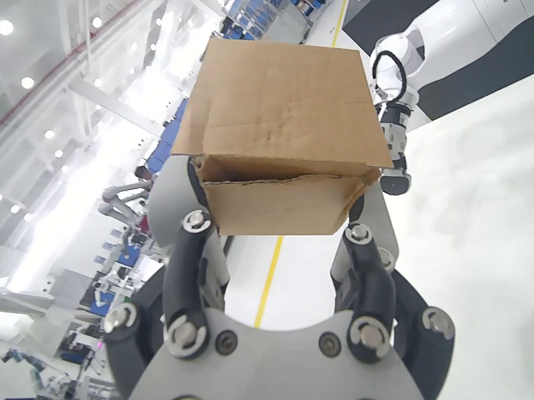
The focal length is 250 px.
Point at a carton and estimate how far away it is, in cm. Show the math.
Location: (280, 129)
Opposite edges: (177, 136), (383, 136)
Span in the image = 383 - 177 = 206 px
True span ≈ 8.4 cm
Depth = focal length · true span / span in the image = 250 · 8.4 / 206 = 10.2 cm
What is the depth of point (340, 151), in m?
0.10
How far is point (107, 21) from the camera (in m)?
6.28
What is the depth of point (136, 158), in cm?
723.4
